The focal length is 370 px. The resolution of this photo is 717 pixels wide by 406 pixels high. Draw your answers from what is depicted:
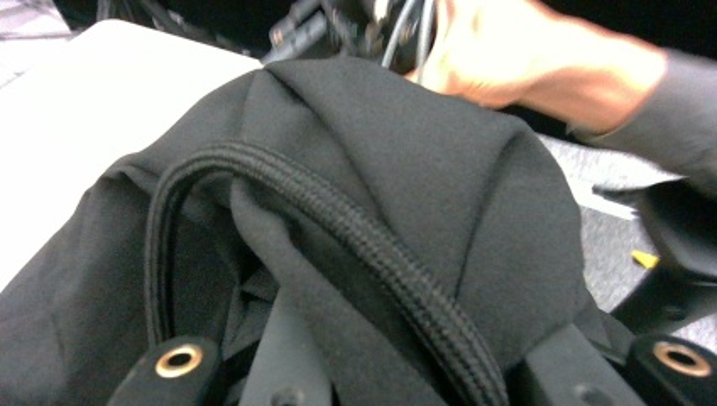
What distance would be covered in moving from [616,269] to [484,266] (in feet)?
3.97

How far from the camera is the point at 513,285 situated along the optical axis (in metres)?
0.07

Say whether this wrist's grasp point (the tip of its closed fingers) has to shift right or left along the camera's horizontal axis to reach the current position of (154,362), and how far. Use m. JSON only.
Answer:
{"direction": "left", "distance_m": 0.043}

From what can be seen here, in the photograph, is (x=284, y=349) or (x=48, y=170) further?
(x=48, y=170)

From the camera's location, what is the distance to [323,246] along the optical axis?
0.239 feet

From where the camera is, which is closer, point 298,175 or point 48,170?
point 298,175

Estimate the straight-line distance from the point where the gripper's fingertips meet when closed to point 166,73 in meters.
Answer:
0.47

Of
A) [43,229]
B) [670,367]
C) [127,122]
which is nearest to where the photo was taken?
[670,367]

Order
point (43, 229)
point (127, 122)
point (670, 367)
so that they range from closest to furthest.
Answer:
point (670, 367) → point (43, 229) → point (127, 122)

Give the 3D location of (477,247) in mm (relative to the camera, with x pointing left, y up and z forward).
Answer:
(-23, -8, 70)

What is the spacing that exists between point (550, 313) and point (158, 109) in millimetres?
472

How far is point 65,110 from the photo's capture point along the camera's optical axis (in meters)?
0.41

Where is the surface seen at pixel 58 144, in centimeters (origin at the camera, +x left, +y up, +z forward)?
(31.6, 6.2, 38.2)

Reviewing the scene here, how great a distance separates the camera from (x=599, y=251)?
1067 mm

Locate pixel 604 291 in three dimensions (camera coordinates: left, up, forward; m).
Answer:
(-0.673, -0.242, 0.997)

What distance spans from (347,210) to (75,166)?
0.42 m

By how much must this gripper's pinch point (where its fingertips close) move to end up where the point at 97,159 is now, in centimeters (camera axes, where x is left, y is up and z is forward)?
(28.1, 5.3, 26.5)

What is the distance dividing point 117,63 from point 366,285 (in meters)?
0.54

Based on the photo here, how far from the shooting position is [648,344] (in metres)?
0.06

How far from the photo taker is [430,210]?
71 millimetres

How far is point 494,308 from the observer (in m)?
0.07

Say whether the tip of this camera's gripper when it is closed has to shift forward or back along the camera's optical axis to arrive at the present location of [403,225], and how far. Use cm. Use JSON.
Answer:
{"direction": "back", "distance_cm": 4.4}

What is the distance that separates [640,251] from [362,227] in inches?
51.65

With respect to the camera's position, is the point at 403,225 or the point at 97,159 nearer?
the point at 403,225

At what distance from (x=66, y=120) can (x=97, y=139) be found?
1.82 inches

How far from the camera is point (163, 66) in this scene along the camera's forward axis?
0.47 metres

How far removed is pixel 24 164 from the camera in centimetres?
36.3
